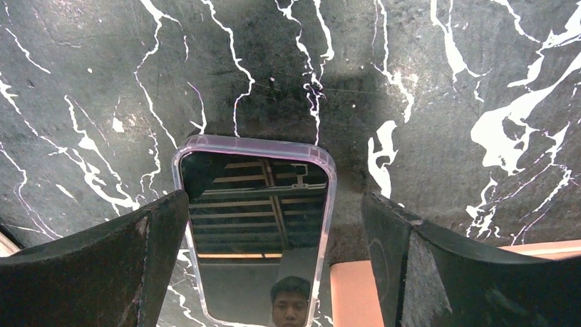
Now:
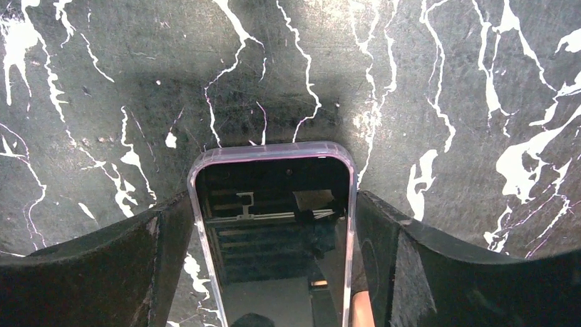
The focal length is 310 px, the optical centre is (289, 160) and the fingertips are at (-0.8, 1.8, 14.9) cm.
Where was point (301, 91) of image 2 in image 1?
[230, 68]
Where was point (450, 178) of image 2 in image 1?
[416, 151]
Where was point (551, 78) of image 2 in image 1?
[531, 28]
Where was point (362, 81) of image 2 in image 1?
[294, 50]
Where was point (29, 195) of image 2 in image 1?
[14, 179]
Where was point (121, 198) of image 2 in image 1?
[90, 180]
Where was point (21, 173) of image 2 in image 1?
[1, 160]
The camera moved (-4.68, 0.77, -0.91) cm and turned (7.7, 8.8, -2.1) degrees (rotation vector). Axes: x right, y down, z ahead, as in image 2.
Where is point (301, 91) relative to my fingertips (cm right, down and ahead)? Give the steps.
Match in image 1: (230, 68)
Lens distortion: small
Without the rotation = (230, 68) rotated by (-7.7, -8.8, 2.1) degrees = (184, 106)
Shift in x = 184 - 301 = -117 px
Pixels from centre = 184 - 289 = -105 px
Depth = (focal length · move right - pixels from centre · move ahead) / shift = (310 · (-4.68) - (-105) · (-0.91)) / (-117) = (-1450.8 - 95.55) / (-117) = -1546.35 / (-117) = 13.2 cm
Right of the camera = (x - centre x) · depth / focal length = (301 - 289) · 13.2 / 310 = 0.5 cm
Down from the camera = (y - centre y) · depth / focal length = (91 - 160) · 13.2 / 310 = -2.9 cm
From the fingertips = (right, down, depth) - fingertips = (0.5, -2.9, 13.2) - (-0.8, 1.8, 14.9) = (1.3, -4.7, -1.7) cm
Would closing now pinch that exact spot? no
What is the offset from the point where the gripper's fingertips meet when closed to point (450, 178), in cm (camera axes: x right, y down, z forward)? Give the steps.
Match in image 1: (416, 151)
Lens distortion: small
Without the rotation = (416, 151) rotated by (-7.7, -8.8, 2.1) degrees = (363, 196)
Shift in x = 363 - 450 = -87 px
Pixels from centre = 363 - 289 = 74 px
Depth = (focal length · move right - pixels from centre · move ahead) / shift = (310 · (-4.68) - 74 · (-0.91)) / (-87) = (-1450.8 - (-67.34)) / (-87) = -1383.46 / (-87) = 15.9 cm
Right of the camera = (x - centre x) · depth / focal length = (450 - 289) · 15.9 / 310 = 8.3 cm
Down from the camera = (y - centre y) · depth / focal length = (178 - 160) · 15.9 / 310 = 0.9 cm
From the fingertips = (right, down, depth) - fingertips = (8.3, 0.9, 15.9) - (-0.8, 1.8, 14.9) = (9.1, -0.9, 1.0) cm
Would closing now pinch that exact spot? no
